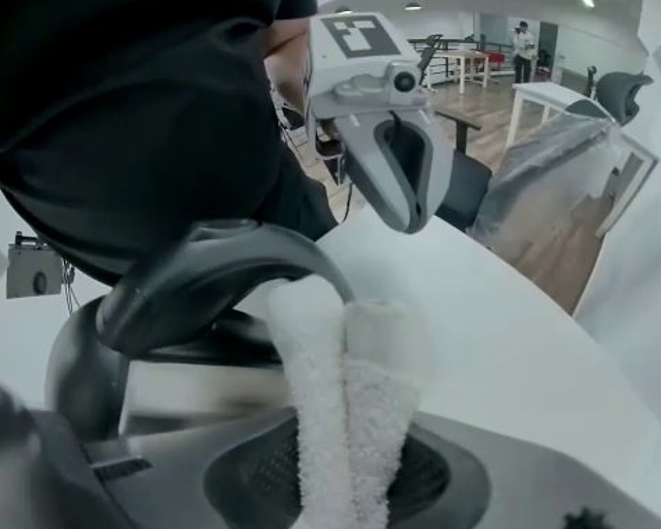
Input: What depth would a depth sensor at the camera report for the cloth at (343, 416)?
Output: 6.6 cm
Input: Please tell me the depth of the point at (277, 457) as seen from the camera.
Output: 5.4 cm
Input: Please report the distance between the lens and the point at (344, 450).
Output: 5.8 cm
Input: Between the cloth at (343, 416) and the point at (344, 450), how far is it?
Output: 1.3 cm
Input: For this photo, is the point at (476, 274) or the point at (427, 230) closer to the camera?
Output: the point at (476, 274)
Input: Using depth, how far is the point at (277, 457) from the point at (501, 146)?
Output: 267.0 cm
Input: Please give distance of the point at (304, 468) from the point at (427, 230).
Output: 33.4 cm
